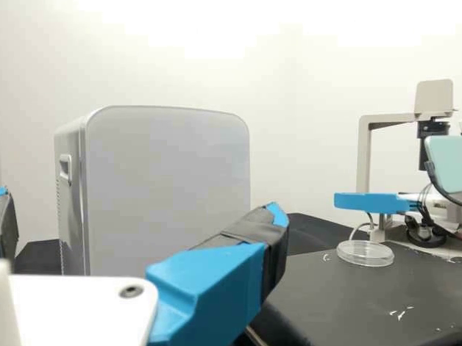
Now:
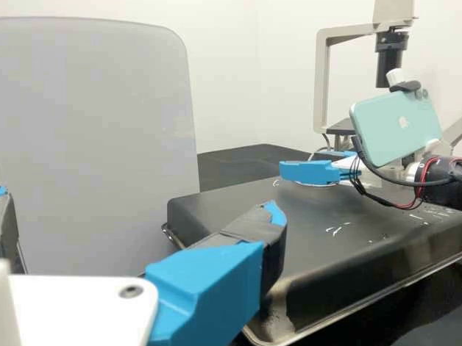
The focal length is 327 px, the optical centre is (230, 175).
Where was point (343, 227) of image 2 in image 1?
[406, 311]
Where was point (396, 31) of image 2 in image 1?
[437, 120]
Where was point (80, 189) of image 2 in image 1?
[149, 253]
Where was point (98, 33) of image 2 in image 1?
[181, 119]
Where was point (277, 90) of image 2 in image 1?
[313, 163]
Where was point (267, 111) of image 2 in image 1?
[302, 182]
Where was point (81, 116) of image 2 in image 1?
[159, 187]
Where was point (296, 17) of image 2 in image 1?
[332, 100]
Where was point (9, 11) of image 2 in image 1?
[83, 88]
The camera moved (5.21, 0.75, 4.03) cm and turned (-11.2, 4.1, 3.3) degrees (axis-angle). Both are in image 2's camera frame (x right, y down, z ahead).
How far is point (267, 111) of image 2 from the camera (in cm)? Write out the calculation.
In image 1: (302, 182)
Lens distortion: small
With the camera's turn undone = (302, 182) rotated by (11.2, -4.1, -3.3) degrees = (277, 114)
Shift in x = 277 − 267 = 10 px
Pixels from centre = 277 − 230 = 47 px
Depth = (focal length × move right − pixels from centre × move ahead) / shift = (327 × 5.21 − 47 × 4.03) / 10 = (1703.67 − 189.41) / 10 = 1514.26 / 10 = 151.4 cm
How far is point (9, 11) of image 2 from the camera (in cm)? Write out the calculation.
In image 1: (83, 88)
Lens distortion: too large to triangulate
Depth ≈ 103.5 cm
